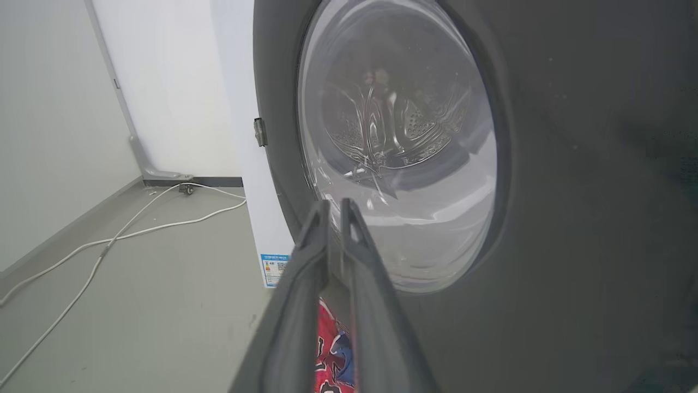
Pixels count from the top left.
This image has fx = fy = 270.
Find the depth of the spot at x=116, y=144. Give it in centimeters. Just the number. 100.3
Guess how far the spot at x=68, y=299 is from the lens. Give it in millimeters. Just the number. 683
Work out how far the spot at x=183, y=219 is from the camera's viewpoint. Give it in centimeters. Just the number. 100.5
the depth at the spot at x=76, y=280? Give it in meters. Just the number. 0.739
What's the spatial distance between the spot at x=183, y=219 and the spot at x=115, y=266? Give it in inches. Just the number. 10.2
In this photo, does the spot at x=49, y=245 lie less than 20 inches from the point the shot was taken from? No
